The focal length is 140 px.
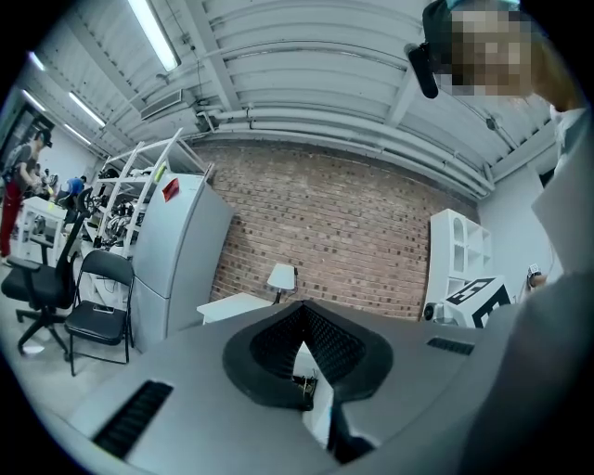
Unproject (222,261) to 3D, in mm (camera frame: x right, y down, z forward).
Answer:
(-736, 249, 1280)

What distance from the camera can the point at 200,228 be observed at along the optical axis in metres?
0.908

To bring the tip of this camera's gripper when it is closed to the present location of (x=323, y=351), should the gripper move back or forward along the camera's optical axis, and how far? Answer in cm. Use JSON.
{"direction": "back", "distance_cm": 3.1}

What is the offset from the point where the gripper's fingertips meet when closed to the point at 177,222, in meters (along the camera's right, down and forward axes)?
(-0.771, -0.142, 0.629)

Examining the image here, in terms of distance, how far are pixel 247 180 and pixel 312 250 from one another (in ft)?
3.411

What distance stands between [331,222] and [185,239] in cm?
119.7

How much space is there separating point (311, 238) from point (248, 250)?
23.89 inches

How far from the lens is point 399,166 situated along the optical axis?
141.3 cm

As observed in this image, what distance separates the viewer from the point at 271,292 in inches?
47.20

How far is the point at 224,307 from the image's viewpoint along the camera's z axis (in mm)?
776

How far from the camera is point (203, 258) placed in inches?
39.36

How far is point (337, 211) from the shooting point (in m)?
1.324

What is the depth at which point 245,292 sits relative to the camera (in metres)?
1.208

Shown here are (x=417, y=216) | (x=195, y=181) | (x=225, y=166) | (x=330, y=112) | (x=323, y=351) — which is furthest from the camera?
(x=225, y=166)

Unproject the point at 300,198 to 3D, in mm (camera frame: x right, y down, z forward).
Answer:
(34, -380, 1371)

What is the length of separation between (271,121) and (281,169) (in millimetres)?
564

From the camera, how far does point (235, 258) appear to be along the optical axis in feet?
4.200

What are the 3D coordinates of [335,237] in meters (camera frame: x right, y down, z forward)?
(0.358, 0.018, 1.271)

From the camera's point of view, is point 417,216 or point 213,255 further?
point 417,216

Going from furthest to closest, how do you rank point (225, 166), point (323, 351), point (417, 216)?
1. point (225, 166)
2. point (417, 216)
3. point (323, 351)

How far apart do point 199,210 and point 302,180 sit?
1.008m

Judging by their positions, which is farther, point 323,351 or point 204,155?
point 204,155

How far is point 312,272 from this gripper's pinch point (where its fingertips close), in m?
1.149

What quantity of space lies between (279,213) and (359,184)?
2.958 feet

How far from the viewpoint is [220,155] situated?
5.129 ft

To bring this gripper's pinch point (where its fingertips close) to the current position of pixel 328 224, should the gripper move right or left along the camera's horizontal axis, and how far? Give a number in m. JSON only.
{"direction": "right", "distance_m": 0.286}

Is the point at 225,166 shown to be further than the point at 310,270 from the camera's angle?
Yes
